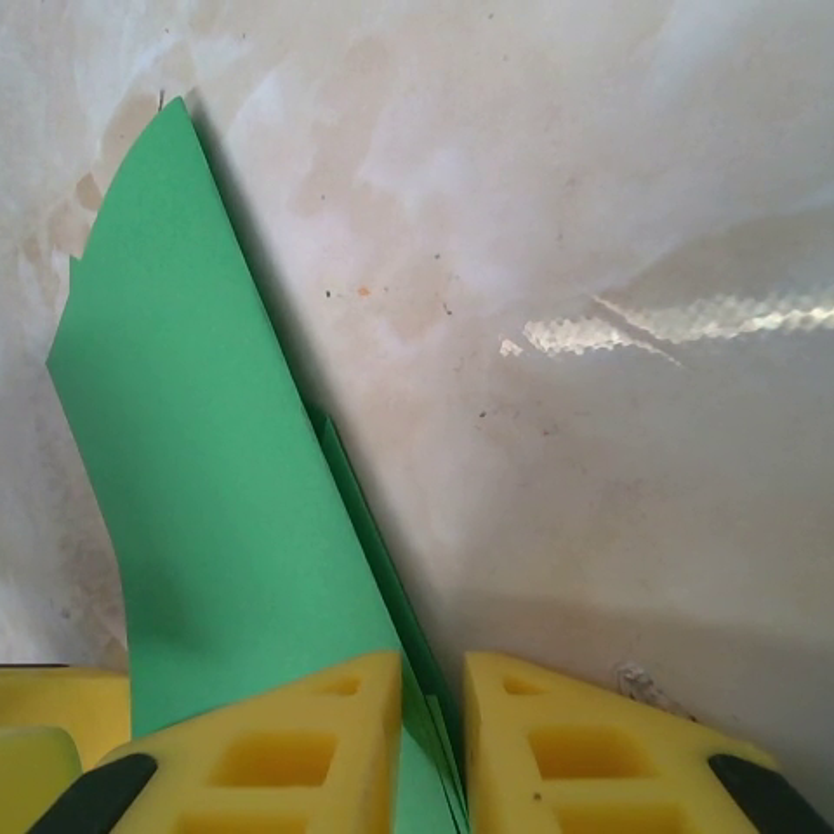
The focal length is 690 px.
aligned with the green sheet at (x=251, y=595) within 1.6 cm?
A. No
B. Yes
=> A. No
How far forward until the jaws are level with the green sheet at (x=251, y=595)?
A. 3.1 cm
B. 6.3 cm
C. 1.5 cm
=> A. 3.1 cm
